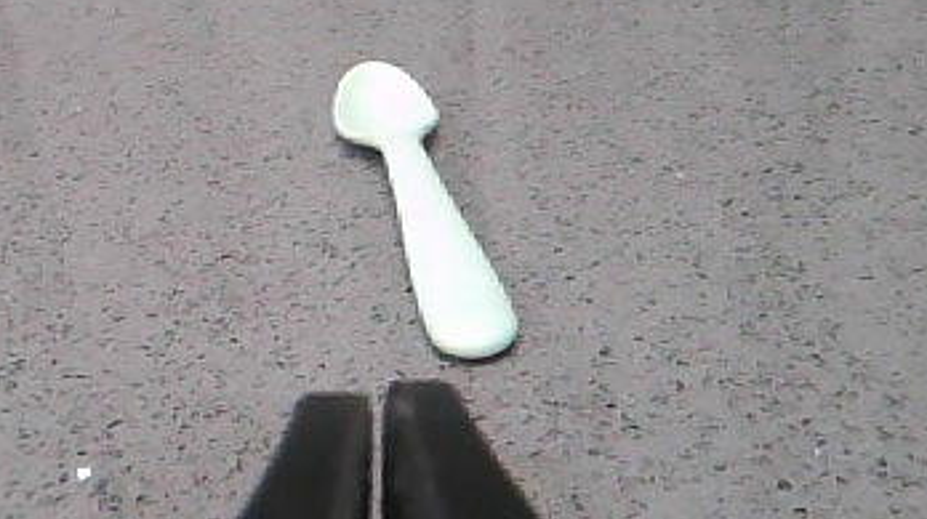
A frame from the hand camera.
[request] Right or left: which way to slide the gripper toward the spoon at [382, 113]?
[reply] I'd say right.
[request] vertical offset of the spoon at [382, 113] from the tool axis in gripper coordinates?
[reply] Move 7.2 cm down.
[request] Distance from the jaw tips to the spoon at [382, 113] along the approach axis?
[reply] 29.1 cm more.
